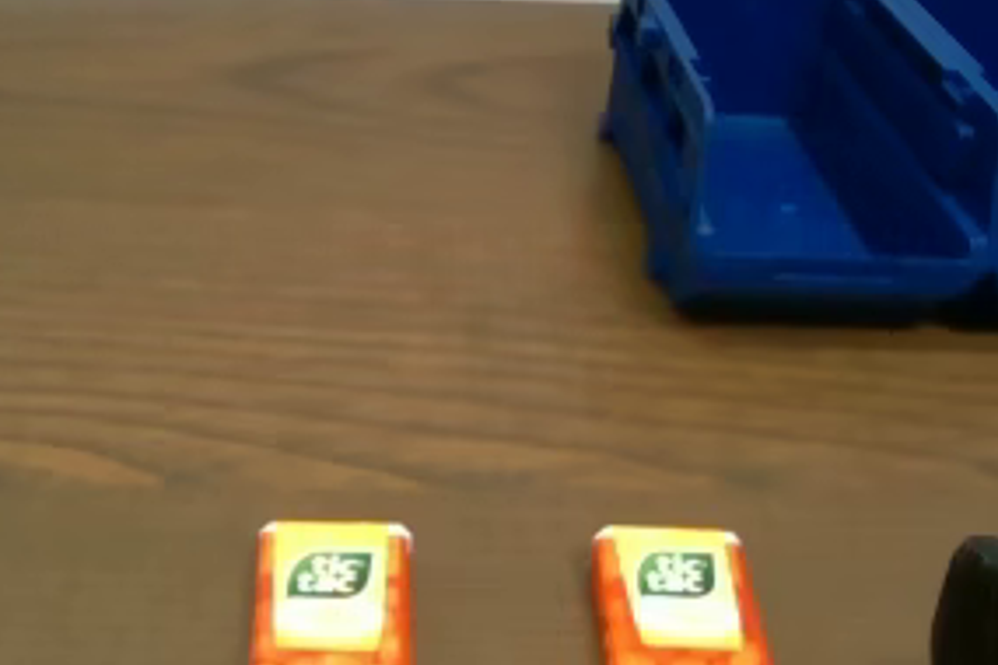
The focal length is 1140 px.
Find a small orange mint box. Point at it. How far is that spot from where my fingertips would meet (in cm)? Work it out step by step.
Where the fingertips would meet: at (366, 605), depth ≈ 9.6 cm
Small orange mint box: at (330, 642), depth ≈ 26.5 cm
Ahead = object depth - fingertip depth = 26.5 - 9.6 = 16.9 cm
Right of the fingertips ≈ -0.8 cm
Down from the fingertips ≈ 7.1 cm
Total distance = √(ahead² + right² + down²) = √(16.9² + (-0.8)² + 7.1²) = 18.3 cm
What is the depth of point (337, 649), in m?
0.263
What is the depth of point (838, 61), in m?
0.454
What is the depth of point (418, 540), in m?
0.305
